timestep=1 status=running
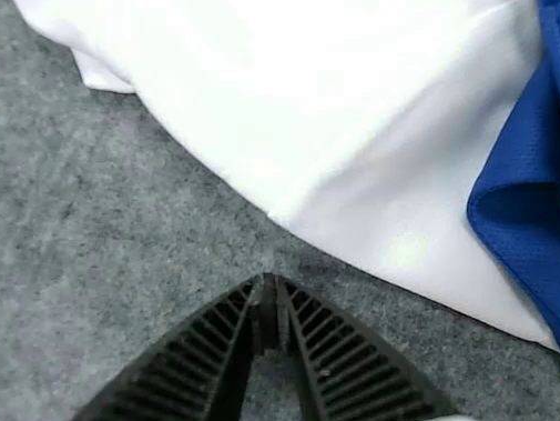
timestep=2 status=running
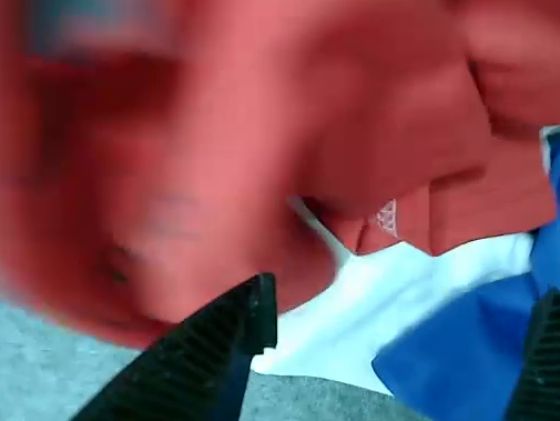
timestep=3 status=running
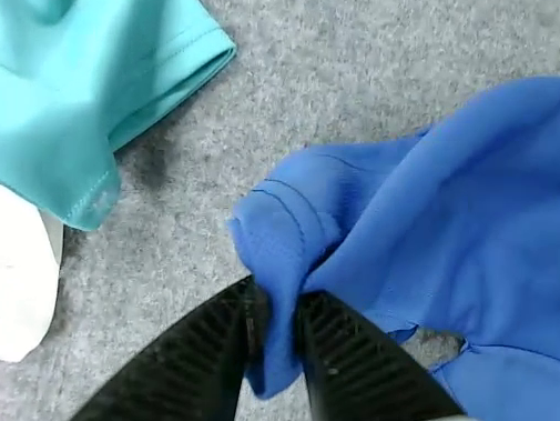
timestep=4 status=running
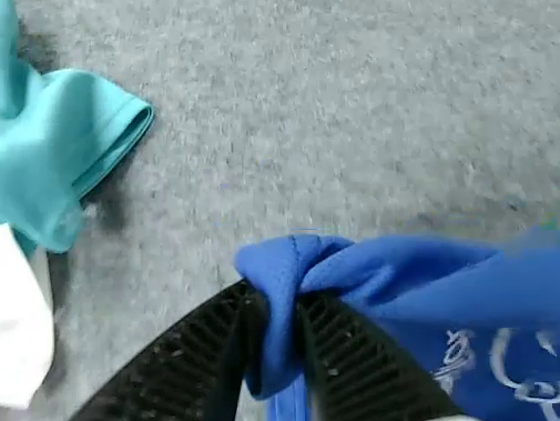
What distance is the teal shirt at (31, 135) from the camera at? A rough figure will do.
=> 24 centimetres
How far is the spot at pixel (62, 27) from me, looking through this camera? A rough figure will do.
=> 33 centimetres
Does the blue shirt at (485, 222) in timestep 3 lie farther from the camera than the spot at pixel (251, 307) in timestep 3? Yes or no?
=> yes
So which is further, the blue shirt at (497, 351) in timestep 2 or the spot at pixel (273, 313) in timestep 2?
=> the blue shirt at (497, 351) in timestep 2
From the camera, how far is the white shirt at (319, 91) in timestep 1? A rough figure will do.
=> 15 centimetres
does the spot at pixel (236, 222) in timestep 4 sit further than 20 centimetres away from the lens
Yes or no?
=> yes
